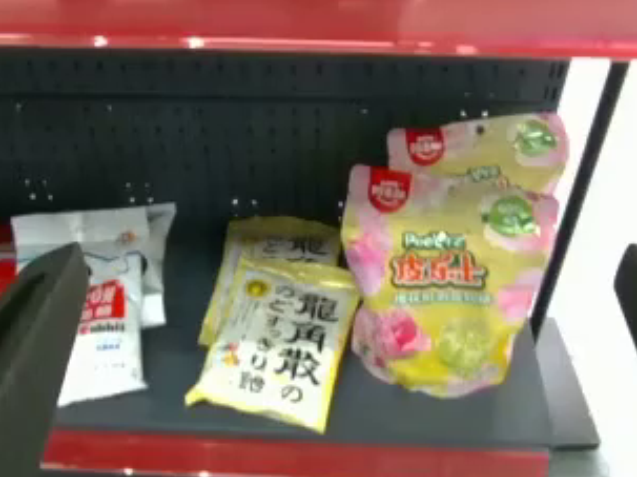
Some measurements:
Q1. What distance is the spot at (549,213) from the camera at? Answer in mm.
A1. 562

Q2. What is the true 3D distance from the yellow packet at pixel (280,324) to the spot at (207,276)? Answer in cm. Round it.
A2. 13

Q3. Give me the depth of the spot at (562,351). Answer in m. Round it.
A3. 1.29

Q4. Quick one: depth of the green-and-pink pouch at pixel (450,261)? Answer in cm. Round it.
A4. 59

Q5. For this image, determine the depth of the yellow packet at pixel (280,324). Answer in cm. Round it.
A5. 68

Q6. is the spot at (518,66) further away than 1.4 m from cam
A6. no

